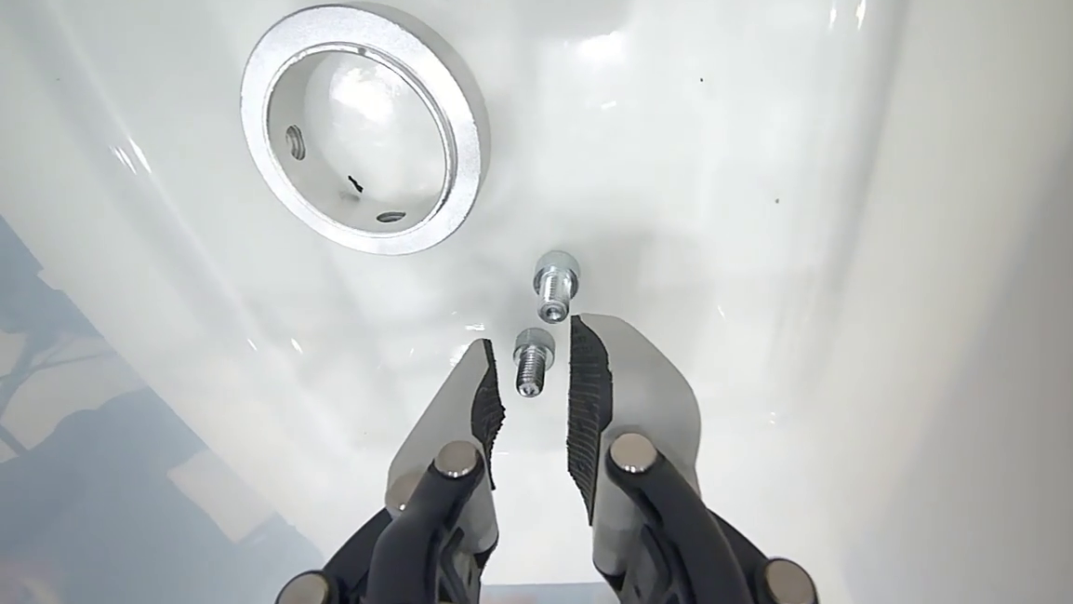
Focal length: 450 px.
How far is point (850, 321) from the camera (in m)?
0.13
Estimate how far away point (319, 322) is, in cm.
13.8
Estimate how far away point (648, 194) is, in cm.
11.0
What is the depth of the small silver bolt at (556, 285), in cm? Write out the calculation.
Real size: about 2.0 cm
Edges: (553, 323), (559, 250)
Size in the image = sqrt((559 - 553)^2 + (323 - 250)^2) = 73 px
Distance = focal length * real size / size in the image = 450 * 2.0 / 73 = 12.3 cm
